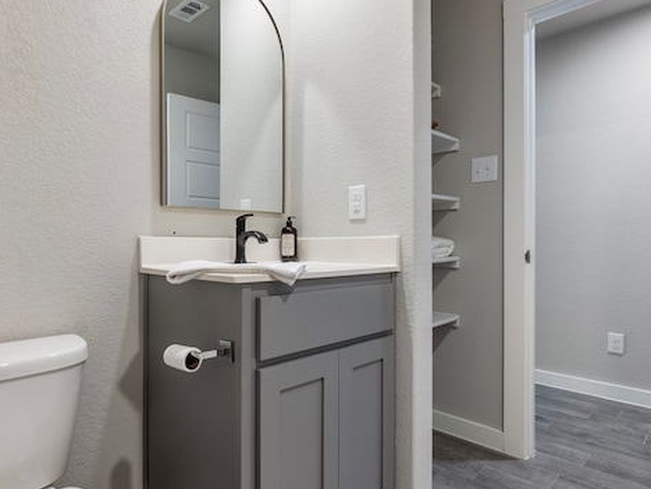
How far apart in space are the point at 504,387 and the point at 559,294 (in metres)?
1.26

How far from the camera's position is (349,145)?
1595mm

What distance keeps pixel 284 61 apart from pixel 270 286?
3.72ft

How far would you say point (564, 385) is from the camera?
118 inches

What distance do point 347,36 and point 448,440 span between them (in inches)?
76.1

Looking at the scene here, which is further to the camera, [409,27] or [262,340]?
[409,27]

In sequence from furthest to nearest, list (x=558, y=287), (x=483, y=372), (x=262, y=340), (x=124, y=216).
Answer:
1. (x=558, y=287)
2. (x=483, y=372)
3. (x=124, y=216)
4. (x=262, y=340)

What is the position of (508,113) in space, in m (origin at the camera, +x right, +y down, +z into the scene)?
(0.84, -0.60, 2.05)

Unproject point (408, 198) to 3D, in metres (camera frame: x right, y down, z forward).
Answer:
(0.27, -0.15, 1.44)

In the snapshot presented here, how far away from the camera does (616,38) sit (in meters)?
2.80

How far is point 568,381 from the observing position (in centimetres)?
299

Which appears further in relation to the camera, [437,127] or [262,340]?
[437,127]

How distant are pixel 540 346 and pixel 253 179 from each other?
2495mm

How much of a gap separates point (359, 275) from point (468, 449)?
1.33 metres

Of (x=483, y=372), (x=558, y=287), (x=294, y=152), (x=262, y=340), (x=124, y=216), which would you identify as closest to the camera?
(x=262, y=340)

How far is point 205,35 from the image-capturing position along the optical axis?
4.95ft

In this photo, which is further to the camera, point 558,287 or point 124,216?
point 558,287

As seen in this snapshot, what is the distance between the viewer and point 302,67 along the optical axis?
5.79 ft

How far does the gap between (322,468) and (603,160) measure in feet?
8.80

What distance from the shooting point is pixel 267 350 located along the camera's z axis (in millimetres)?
1039

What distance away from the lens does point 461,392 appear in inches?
88.8

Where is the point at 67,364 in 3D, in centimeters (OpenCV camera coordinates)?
(-62, 29, 100)

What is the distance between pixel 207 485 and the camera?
1.10m
